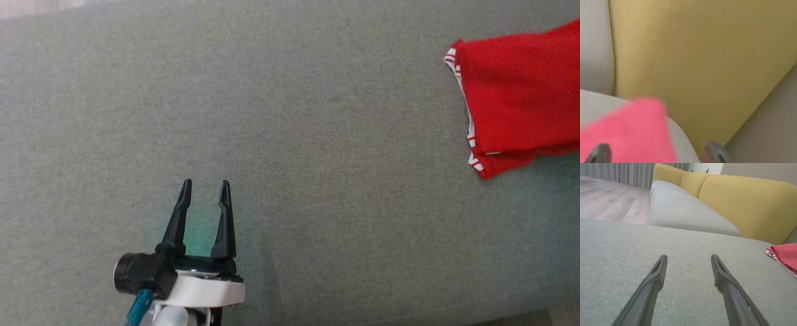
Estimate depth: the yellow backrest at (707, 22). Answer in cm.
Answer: 44.4
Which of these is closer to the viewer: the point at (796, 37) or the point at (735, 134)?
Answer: point at (796, 37)
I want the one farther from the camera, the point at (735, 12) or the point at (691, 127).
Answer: point at (691, 127)
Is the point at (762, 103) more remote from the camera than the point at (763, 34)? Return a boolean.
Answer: True
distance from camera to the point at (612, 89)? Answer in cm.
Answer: 54.6
